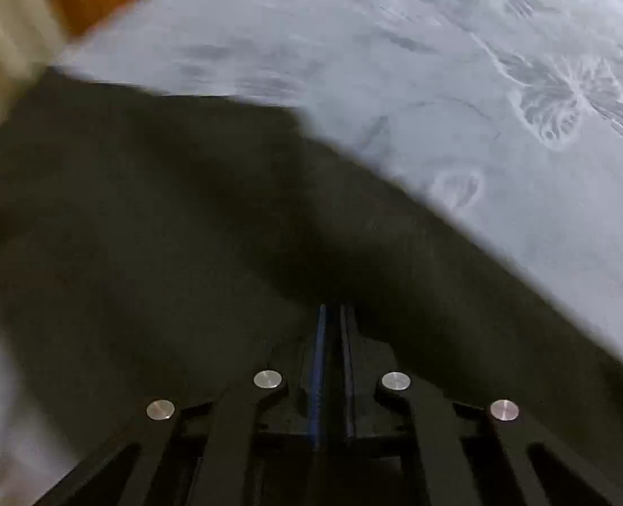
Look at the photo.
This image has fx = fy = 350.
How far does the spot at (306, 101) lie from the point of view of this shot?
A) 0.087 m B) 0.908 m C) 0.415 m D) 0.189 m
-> D) 0.189 m
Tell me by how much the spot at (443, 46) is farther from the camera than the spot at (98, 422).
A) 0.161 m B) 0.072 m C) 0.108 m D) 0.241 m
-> C) 0.108 m
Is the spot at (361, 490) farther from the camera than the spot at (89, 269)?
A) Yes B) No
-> B) No
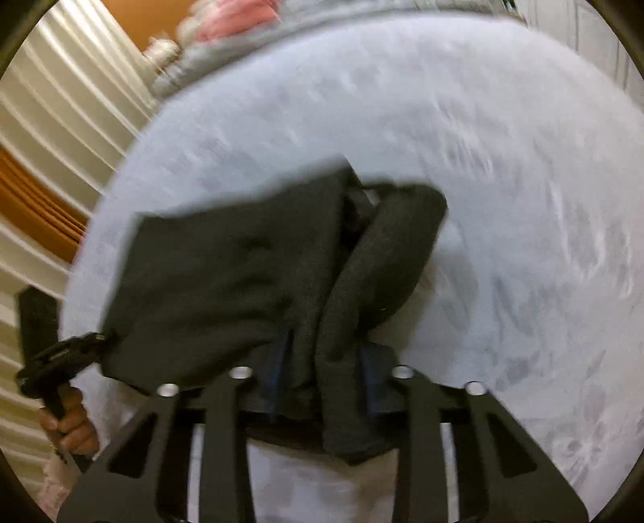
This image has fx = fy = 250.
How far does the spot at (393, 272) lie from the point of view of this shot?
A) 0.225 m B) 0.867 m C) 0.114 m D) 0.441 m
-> C) 0.114 m
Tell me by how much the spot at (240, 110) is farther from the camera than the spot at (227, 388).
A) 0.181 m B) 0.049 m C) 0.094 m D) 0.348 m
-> D) 0.348 m
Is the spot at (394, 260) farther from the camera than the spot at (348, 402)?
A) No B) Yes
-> B) Yes
